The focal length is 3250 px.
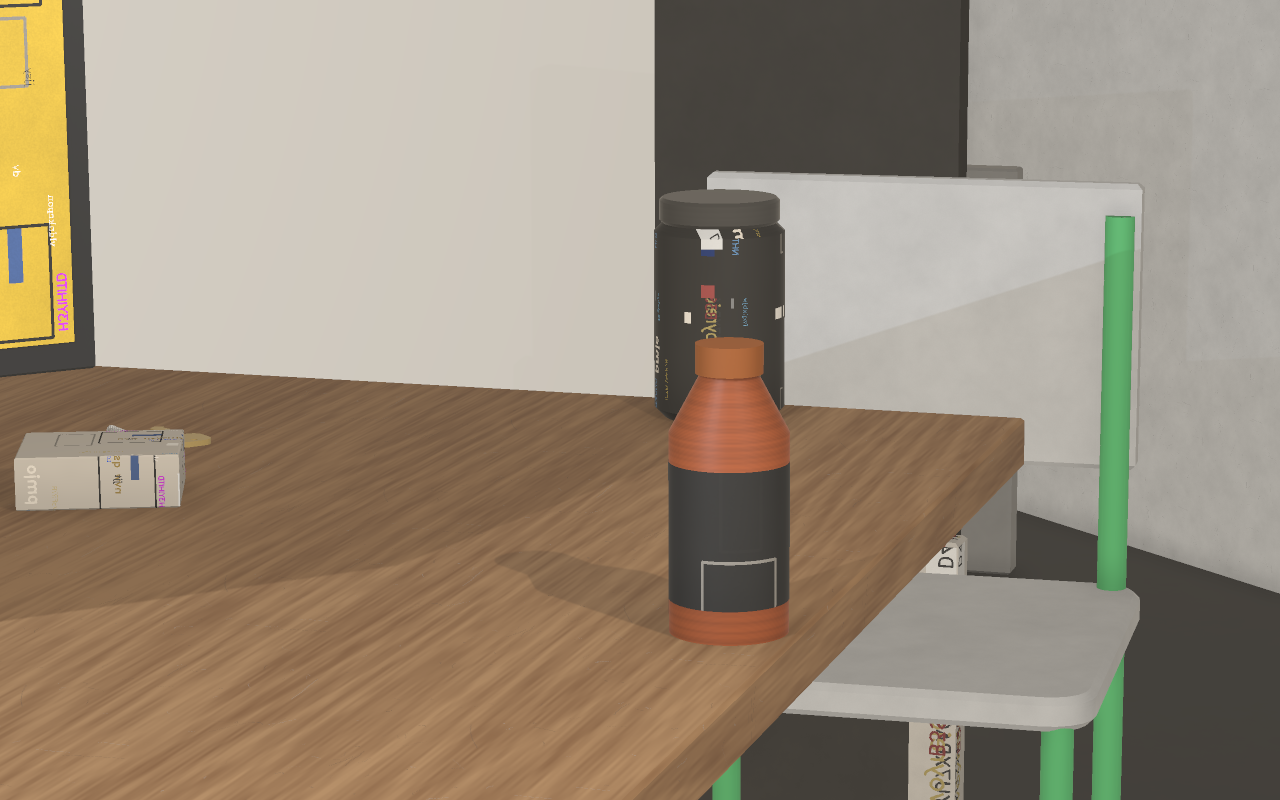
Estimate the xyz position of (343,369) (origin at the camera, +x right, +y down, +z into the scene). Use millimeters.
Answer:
(-459, -47, 5033)

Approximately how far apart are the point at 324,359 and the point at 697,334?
125.27 inches

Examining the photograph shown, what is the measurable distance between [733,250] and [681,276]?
0.113 feet

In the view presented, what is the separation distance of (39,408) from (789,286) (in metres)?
1.314

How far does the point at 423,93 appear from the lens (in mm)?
5026

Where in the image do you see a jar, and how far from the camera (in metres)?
(716, 284), 1.867 metres

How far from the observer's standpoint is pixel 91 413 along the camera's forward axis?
1.931 metres

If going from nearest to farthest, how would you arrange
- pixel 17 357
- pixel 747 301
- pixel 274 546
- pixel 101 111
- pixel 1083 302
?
pixel 17 357, pixel 274 546, pixel 747 301, pixel 1083 302, pixel 101 111

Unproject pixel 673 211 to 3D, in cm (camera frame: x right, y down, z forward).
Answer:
(1.9, -10.9, 187.5)

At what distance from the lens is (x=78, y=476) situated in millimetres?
1673

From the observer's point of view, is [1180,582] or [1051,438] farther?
[1180,582]

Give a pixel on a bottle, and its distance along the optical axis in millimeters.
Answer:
(729, 502), 1398 millimeters

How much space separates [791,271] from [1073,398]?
0.298m

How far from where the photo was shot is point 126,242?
4.819 m

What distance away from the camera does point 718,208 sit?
186.2 centimetres

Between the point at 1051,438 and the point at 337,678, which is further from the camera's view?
the point at 1051,438

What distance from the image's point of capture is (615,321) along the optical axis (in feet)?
17.276

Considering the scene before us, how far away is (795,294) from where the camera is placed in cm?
315.4

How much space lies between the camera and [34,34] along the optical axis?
1.305 m
